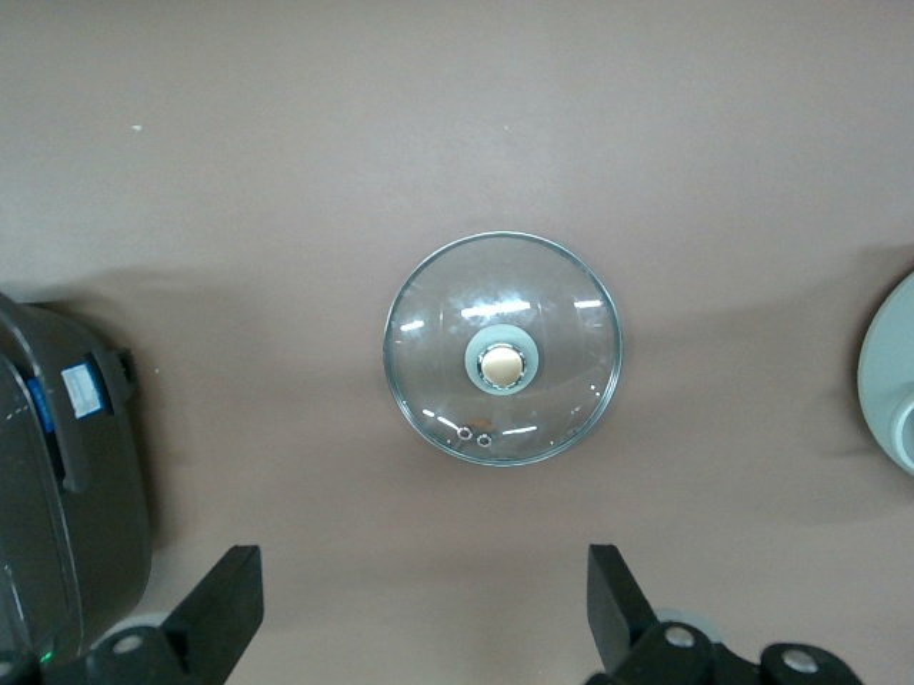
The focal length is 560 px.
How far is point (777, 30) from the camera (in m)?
0.487
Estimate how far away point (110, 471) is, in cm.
51.4
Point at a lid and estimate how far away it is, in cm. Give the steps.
Pixel: (503, 336)
Opposite edges: (384, 348), (621, 348)
Apparent size = 621 − 384 = 237 px
Real size ≈ 23.5 cm
Distance from the camera = focal length × real size ÷ apparent size = 560 × 23.5 ÷ 237 = 55.5 cm
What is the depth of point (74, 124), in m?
0.537
